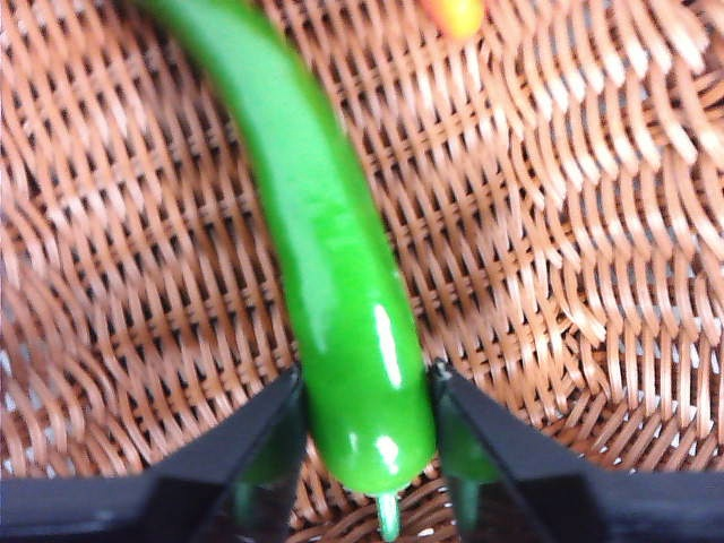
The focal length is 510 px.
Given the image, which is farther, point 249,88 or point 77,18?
point 77,18

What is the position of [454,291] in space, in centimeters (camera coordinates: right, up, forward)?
(2.5, -0.6, 15.4)

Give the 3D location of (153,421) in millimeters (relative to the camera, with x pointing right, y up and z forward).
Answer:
(-62, -43, 148)

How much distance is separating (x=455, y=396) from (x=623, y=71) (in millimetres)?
91

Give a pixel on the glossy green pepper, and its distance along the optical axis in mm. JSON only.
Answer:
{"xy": [341, 284], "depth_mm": 115}

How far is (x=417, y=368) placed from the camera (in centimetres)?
11.8

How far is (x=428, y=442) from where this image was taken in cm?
11.7

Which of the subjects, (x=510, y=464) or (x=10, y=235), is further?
(x=10, y=235)

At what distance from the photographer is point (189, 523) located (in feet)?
0.260

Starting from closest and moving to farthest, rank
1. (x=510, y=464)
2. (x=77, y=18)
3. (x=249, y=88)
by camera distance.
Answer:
(x=510, y=464), (x=249, y=88), (x=77, y=18)

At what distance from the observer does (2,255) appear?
0.466ft

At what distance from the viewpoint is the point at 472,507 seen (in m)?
0.097

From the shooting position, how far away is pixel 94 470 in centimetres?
14.6

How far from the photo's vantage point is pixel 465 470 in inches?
3.92

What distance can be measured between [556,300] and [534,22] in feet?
0.256

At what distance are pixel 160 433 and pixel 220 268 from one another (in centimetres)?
5.0

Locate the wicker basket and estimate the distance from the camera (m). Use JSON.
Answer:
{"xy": [588, 226], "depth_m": 0.144}

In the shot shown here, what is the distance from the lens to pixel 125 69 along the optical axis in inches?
5.65

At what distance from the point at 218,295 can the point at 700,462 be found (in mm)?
136
